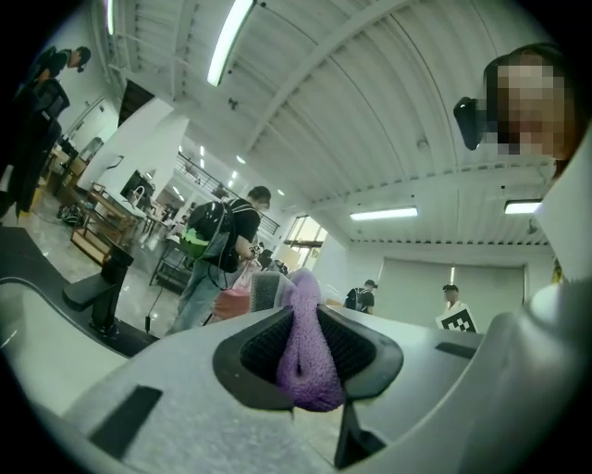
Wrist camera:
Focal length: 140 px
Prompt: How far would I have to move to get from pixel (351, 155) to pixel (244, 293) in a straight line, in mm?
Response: approximately 2455 millimeters

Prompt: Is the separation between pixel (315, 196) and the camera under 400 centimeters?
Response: yes

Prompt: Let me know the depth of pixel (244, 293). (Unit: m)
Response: approximately 1.553 meters

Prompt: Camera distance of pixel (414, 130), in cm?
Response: approximately 113.2 centimeters

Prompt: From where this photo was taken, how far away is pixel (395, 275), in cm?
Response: approximately 332.8 centimeters

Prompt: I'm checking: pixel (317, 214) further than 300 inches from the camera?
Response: no

